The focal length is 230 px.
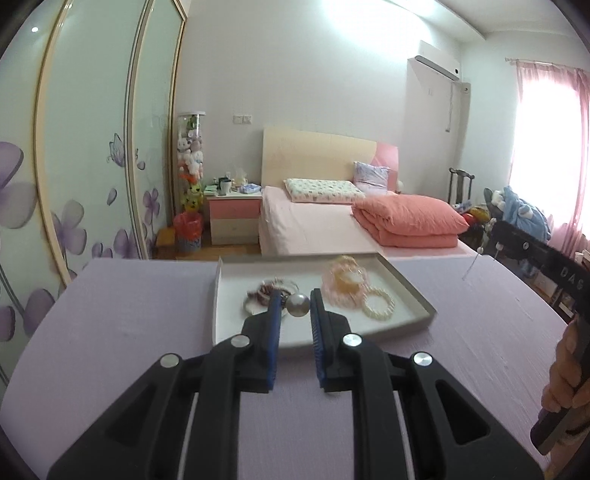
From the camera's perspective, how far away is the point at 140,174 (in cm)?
128.3

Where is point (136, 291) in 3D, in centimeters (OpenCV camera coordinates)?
(-28.2, 9.0, 33.5)

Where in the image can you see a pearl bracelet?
[379,305]

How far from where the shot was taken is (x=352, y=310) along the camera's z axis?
0.358m

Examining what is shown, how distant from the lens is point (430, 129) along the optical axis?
2.327 m

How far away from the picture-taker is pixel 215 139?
1.959 m

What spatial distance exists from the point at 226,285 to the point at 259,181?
1.964 metres

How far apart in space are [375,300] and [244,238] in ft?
5.833

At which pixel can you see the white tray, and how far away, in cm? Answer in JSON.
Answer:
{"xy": [414, 292], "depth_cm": 36.0}

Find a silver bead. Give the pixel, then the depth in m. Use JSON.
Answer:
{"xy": [298, 304], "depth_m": 0.120}

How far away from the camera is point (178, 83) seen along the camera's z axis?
1.622m

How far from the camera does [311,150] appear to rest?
2136mm

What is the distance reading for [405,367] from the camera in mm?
64

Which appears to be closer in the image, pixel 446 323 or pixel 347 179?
pixel 446 323

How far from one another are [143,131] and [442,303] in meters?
1.817

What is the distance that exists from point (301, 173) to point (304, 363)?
6.896 feet

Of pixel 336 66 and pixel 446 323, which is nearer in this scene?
pixel 446 323

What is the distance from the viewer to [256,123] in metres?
1.978

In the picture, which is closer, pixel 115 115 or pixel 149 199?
pixel 115 115

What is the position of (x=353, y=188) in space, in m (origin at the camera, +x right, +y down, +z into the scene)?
(0.540, -0.474, 2.064)
